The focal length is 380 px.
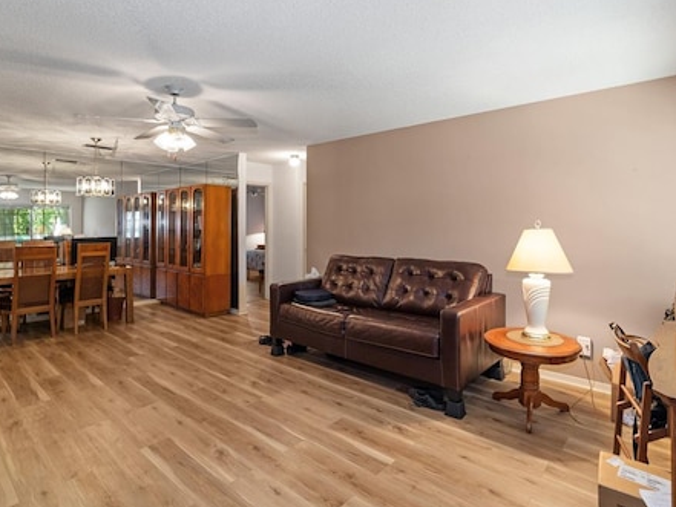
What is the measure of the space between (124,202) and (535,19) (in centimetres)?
728

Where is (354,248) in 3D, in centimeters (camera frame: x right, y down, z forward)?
(23, -7, 468)

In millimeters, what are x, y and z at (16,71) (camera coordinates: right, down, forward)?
(-2276, -1307, 2758)

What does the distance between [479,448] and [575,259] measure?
5.65ft

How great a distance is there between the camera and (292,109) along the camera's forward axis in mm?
3562

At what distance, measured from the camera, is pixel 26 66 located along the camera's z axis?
2.67 meters

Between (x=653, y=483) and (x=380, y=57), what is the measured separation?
8.44 feet

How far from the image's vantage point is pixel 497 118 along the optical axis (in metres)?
3.37

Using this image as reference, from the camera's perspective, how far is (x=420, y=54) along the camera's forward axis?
2337 millimetres

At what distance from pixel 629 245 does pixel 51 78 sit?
4510mm

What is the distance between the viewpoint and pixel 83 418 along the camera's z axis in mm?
2690

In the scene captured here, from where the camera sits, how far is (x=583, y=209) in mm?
2950

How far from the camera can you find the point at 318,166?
5.07 metres

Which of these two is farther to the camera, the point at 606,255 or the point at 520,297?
the point at 520,297

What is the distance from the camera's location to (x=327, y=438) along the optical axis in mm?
2384

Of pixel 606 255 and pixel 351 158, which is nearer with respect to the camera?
pixel 606 255

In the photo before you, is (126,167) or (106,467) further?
(126,167)

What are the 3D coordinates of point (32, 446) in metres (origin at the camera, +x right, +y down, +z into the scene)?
(-1.75, 1.11, 2.37)

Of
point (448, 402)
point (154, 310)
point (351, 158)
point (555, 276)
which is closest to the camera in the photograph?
point (448, 402)

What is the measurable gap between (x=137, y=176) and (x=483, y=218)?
623 cm

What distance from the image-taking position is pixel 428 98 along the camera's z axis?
316cm

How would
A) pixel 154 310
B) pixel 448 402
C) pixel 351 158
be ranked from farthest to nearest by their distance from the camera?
pixel 154 310 > pixel 351 158 > pixel 448 402

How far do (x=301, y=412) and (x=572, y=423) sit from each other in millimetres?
1808
